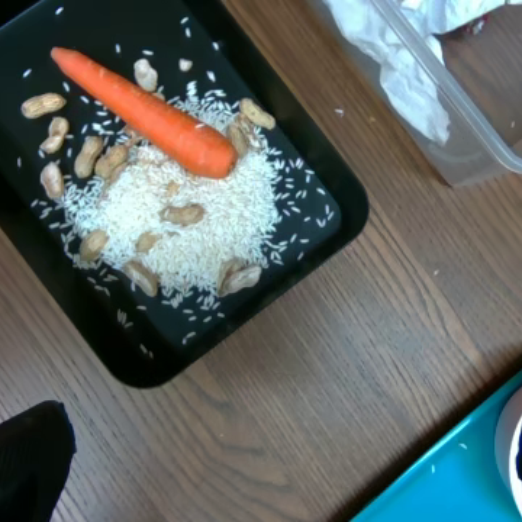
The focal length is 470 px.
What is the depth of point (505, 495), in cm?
32.0
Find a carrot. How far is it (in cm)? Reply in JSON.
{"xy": [190, 142], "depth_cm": 28.7}
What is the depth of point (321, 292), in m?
0.323
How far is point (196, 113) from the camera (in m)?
0.317
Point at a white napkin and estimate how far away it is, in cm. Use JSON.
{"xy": [409, 94], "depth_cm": 31.9}
